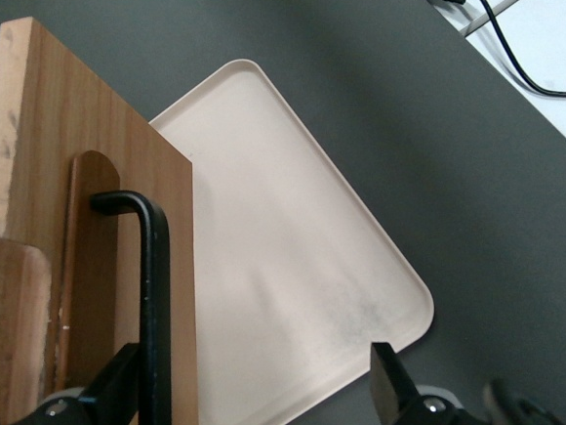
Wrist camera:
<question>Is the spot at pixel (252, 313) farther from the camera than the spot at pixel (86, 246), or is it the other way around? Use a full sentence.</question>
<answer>Comparing the spot at pixel (86, 246) and the spot at pixel (252, 313), the more distant object is the spot at pixel (252, 313).</answer>
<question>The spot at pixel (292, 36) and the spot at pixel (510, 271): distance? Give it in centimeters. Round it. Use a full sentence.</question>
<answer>A string stretched from the spot at pixel (292, 36) to the spot at pixel (510, 271) would measure 36 cm.</answer>
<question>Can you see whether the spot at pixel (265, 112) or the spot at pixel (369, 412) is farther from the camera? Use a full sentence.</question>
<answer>Looking at the spot at pixel (265, 112) and the spot at pixel (369, 412), the one further back is the spot at pixel (265, 112).</answer>
